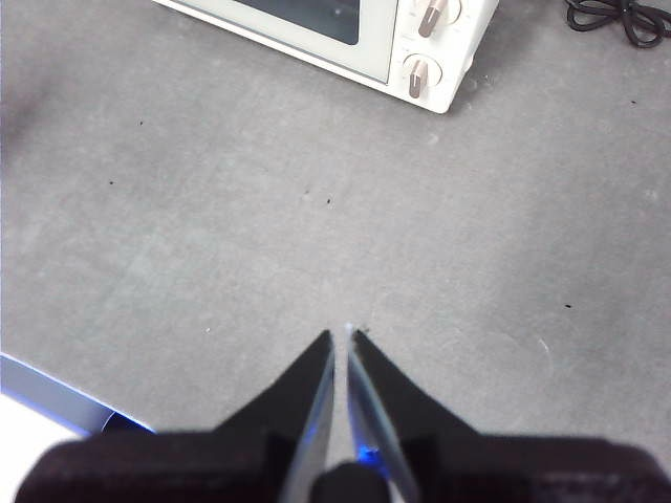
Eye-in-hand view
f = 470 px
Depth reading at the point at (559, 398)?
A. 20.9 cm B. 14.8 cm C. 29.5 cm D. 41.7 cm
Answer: D. 41.7 cm
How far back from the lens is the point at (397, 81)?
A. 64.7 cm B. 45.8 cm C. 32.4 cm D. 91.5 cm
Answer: B. 45.8 cm
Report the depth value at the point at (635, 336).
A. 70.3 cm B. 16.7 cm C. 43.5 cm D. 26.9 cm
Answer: C. 43.5 cm
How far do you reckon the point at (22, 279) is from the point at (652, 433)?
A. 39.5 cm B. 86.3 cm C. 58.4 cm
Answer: C. 58.4 cm
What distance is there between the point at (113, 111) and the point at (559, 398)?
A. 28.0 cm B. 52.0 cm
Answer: B. 52.0 cm
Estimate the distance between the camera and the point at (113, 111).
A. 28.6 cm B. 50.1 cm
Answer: B. 50.1 cm
